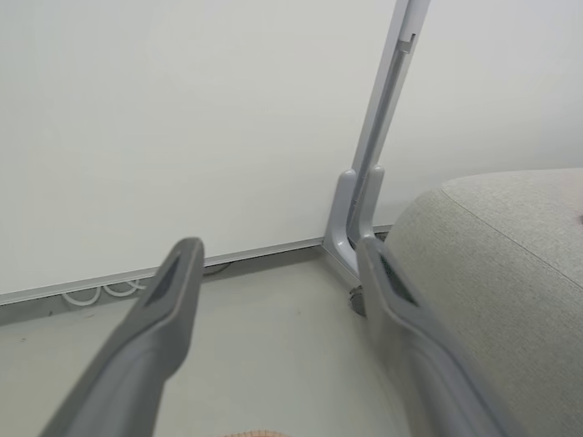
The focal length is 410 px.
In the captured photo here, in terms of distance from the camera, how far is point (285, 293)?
0.83 meters

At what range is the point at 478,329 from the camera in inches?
19.14

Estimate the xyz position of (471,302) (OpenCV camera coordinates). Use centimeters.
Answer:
(21.8, 10.2, 49.4)

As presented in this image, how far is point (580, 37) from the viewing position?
0.94 metres

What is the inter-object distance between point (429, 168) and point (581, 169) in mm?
316

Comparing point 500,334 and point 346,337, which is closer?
point 500,334

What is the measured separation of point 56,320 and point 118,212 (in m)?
0.23

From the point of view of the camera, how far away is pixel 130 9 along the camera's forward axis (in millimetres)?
492

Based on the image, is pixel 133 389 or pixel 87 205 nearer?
pixel 133 389

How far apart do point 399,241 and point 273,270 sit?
1.146 ft

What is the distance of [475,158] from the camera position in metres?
1.00

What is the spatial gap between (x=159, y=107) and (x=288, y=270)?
1.513 feet

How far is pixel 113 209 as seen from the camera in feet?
2.03

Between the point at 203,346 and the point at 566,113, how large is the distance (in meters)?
1.09

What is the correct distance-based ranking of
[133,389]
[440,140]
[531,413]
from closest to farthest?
[133,389] → [531,413] → [440,140]

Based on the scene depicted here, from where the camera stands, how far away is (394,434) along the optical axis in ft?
1.97

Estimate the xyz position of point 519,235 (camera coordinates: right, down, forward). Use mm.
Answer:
(267, 20, 478)

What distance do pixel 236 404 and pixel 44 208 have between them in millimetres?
393

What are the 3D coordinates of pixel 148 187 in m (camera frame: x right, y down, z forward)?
(-0.220, -0.048, 0.627)

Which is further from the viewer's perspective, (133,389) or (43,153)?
(43,153)

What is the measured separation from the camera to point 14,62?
0.46 m

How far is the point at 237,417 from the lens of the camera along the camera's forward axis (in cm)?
58.5

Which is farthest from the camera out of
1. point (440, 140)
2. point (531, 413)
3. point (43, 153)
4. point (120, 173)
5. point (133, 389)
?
point (440, 140)
